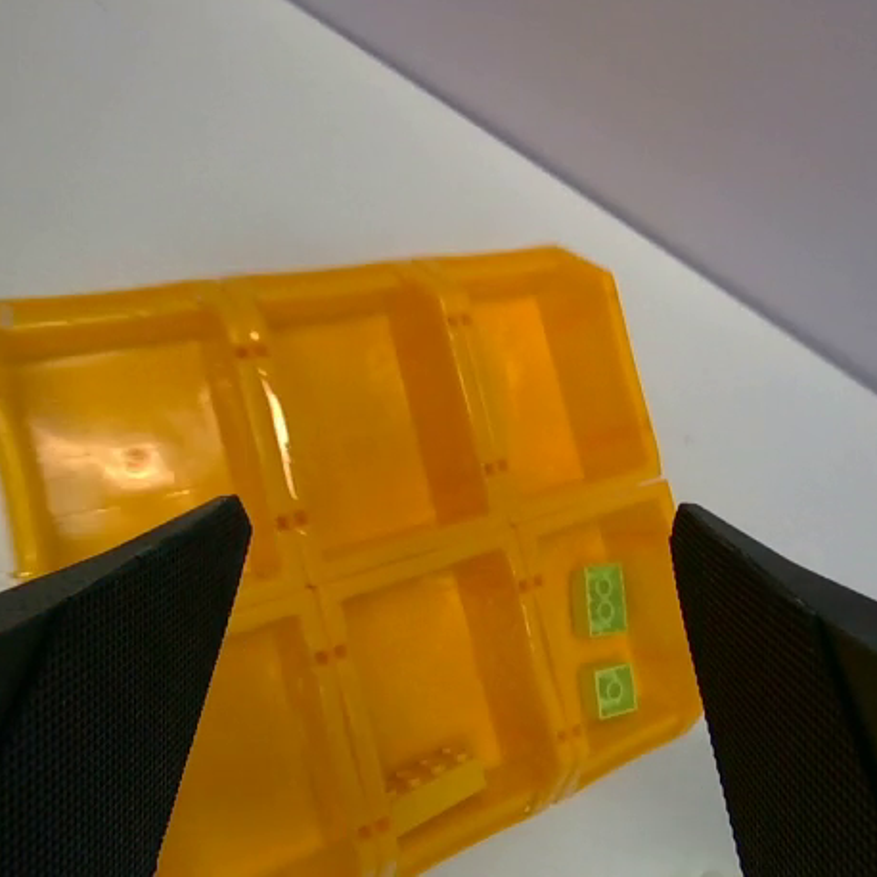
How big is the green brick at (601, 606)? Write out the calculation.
Physical size ≈ 4.9 cm
Endpoints: (601, 565), (601, 636)
Size in pixels = 636 - 565 = 71 px
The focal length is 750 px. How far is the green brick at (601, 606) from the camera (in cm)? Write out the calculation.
Distance from the camera = focal length × physical size / size in pixels = 750 × 4.9 / 71 = 51.8 cm
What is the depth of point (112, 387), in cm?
41.8
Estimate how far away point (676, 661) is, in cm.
50.6
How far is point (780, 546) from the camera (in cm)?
63.2
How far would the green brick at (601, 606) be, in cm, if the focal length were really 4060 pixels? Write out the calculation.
Distance from the camera = focal length × physical size / size in pixels = 4060 × 4.9 / 71 = 280.2 cm
